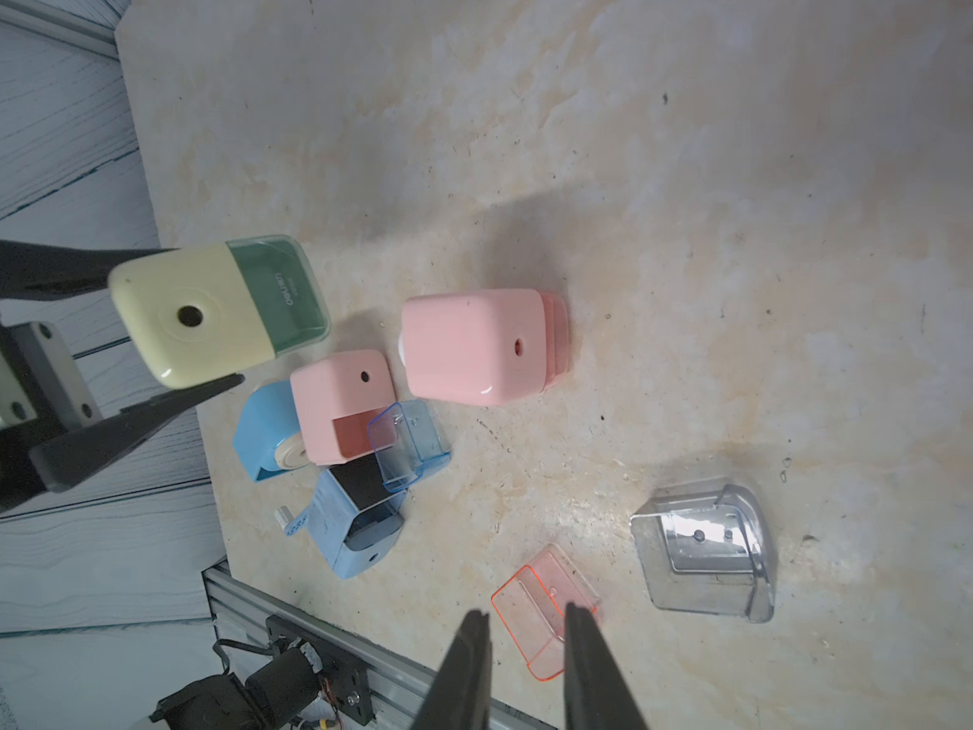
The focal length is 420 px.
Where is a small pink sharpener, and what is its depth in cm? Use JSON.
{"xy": [486, 345], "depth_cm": 19.7}
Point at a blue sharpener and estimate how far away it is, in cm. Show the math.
Location: (354, 519)
Edges: (316, 484), (392, 545)
Size in the image = sqrt((392 - 316)^2 + (545 - 484)^2) = 97 px
Real size ≈ 7.9 cm
Distance = focal length * real size / size in the image = 420 * 7.9 / 97 = 34.2 cm
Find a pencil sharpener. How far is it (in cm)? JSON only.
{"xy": [221, 306], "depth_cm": 18.5}
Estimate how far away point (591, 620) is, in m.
0.087
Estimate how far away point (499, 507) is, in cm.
31.1
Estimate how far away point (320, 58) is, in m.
0.341
